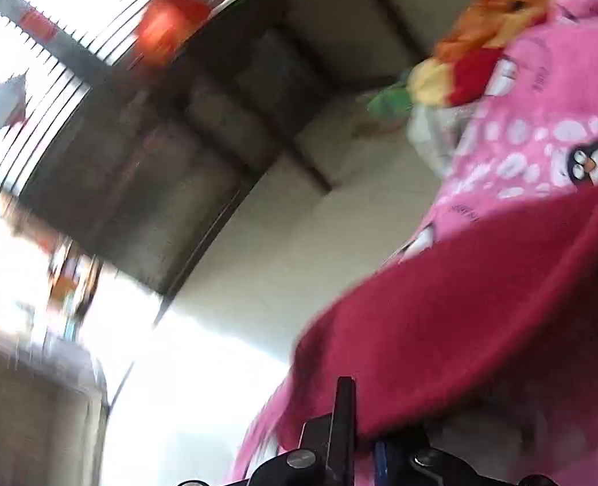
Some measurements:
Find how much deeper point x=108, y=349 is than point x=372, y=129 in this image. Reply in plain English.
3 ft more distance.
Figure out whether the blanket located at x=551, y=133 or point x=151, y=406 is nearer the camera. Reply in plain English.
Looks like the blanket located at x=551, y=133.
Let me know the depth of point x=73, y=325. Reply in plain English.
I'd estimate 9 ft.
